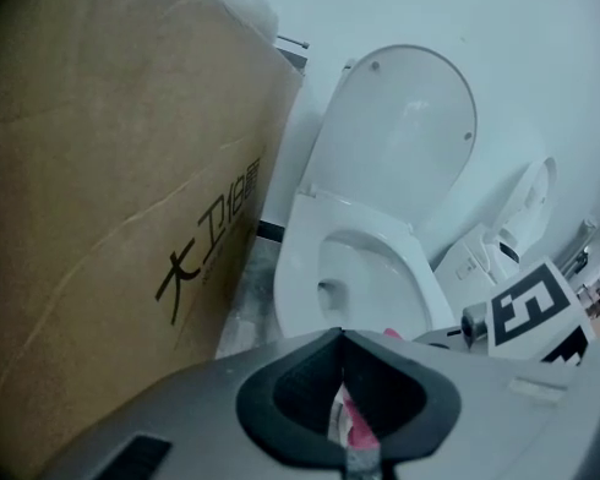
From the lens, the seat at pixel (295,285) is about 24.6 cm away.
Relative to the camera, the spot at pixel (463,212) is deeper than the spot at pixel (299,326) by 47.1 cm.
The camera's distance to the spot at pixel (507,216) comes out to 48.3 cm.
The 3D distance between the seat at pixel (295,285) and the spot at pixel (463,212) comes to 91.8 cm.
